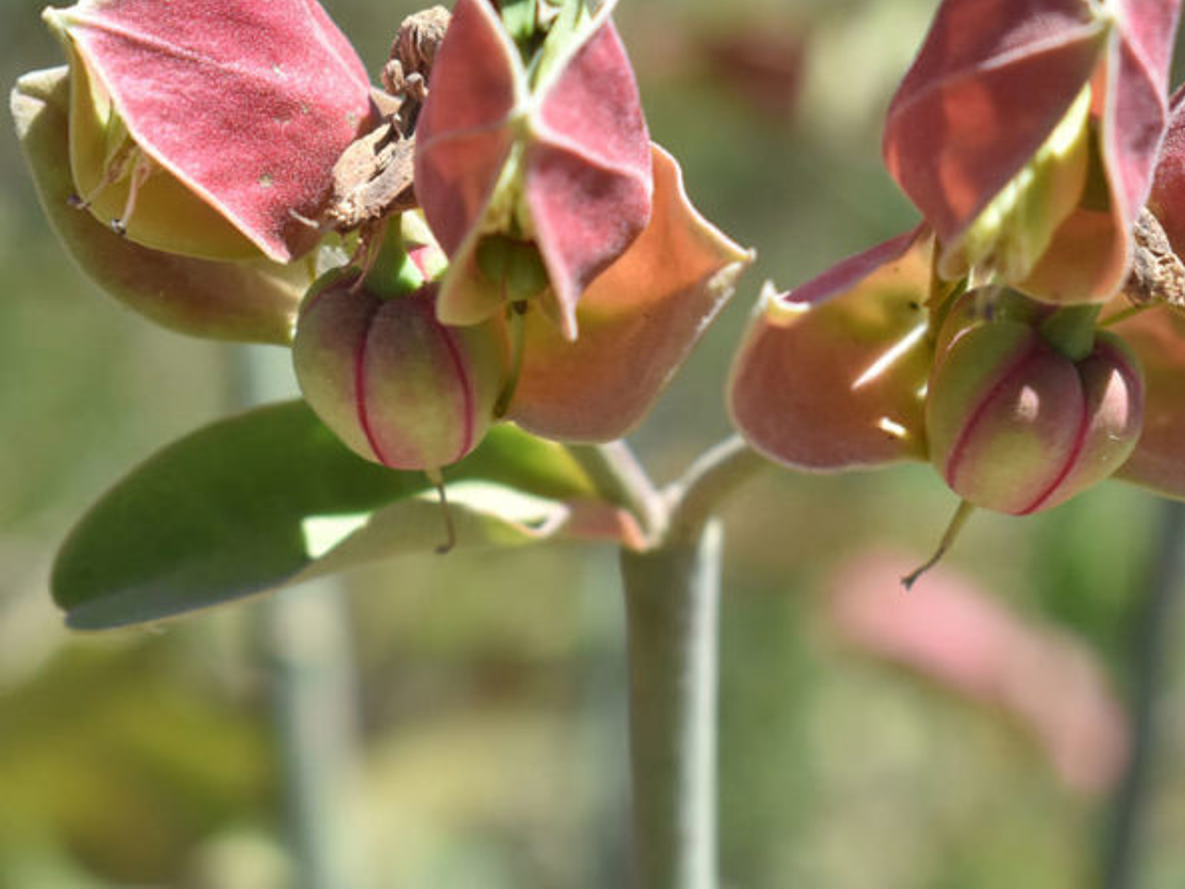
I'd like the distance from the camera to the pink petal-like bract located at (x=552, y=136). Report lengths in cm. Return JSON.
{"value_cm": 14}
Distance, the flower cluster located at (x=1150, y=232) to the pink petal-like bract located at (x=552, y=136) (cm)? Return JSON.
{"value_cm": 3}
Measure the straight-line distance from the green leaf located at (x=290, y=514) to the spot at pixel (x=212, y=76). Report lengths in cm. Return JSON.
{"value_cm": 3}
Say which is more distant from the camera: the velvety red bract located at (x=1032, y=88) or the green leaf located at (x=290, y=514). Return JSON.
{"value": "green leaf"}
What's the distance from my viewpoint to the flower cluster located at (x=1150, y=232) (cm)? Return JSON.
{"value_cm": 14}
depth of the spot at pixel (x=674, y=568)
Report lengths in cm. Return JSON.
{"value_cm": 16}
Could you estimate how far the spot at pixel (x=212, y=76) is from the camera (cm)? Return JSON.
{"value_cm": 15}
